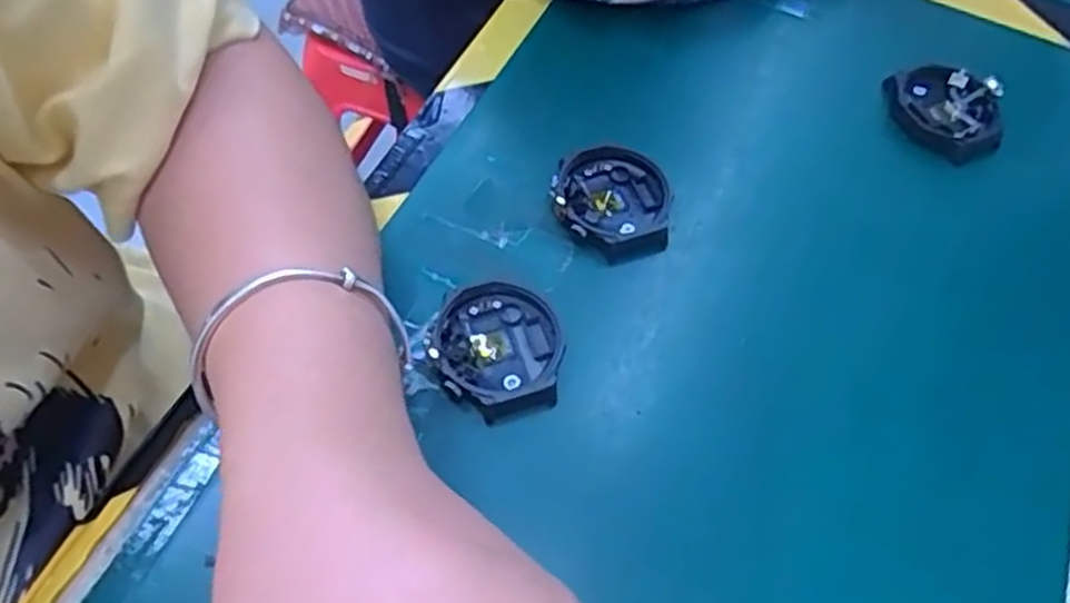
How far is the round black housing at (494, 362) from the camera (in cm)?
29.5
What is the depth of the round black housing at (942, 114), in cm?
38.1
